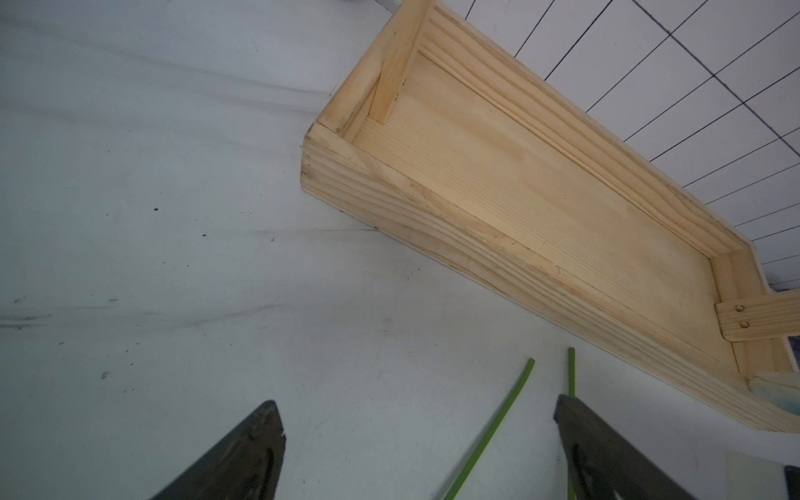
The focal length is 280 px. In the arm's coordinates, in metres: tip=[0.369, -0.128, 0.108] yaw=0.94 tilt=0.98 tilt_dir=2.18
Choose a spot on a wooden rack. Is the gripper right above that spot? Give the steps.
Wooden rack: pixel (498, 181)
Spot straight below the gripper: (347, 401)
Offset right in the image ≈ 0.135 m
Offset up in the image ≈ 0.187 m
Image right, in the arm's axes = (cos(yaw), sin(yaw)) = (cos(0.94), sin(0.94)) = (0.590, 0.808)
Image up, in the arm's axes = (-sin(yaw), cos(yaw)) = (-0.808, 0.590)
Move = offset right × image right + offset up × image up = 0.135 × (0.590, 0.808) + 0.187 × (-0.808, 0.590) = (-0.071, 0.219) m
New position = tip + move = (0.369, -0.128) + (-0.071, 0.219) = (0.298, 0.091) m
Distance to move = √((-0.071)² + 0.219²) = 0.230 m
Lined up (within 0.02 m)? 0.230 ≥ 0.02, so no
